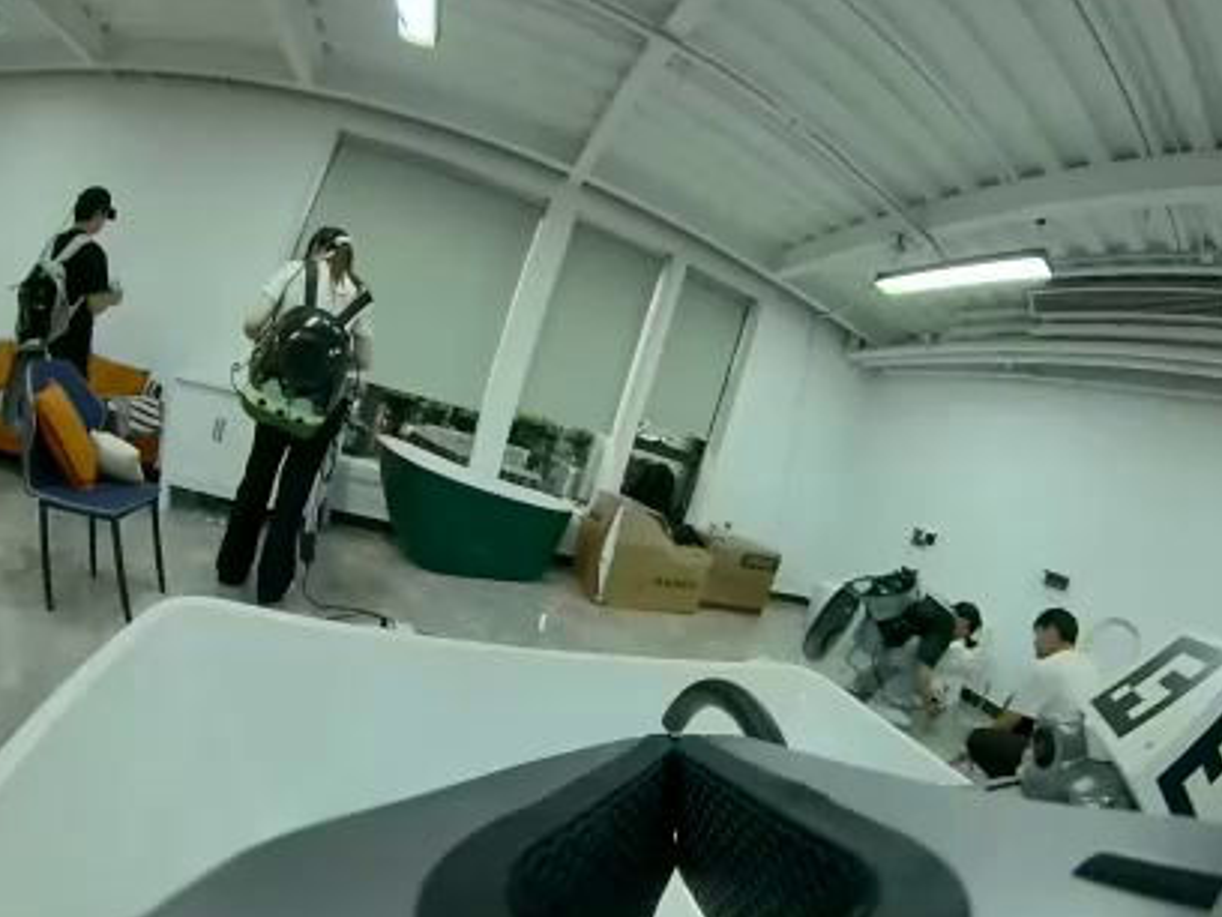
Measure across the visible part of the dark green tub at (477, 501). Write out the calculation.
Real span ≈ 106.3 cm
Opposite edges: (381, 491), (555, 554)
Span in pixels = √((555 − 381)² + (554 − 491)²) = 185 px
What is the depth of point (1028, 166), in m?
1.428
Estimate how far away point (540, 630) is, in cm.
216.6
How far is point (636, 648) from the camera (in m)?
2.310
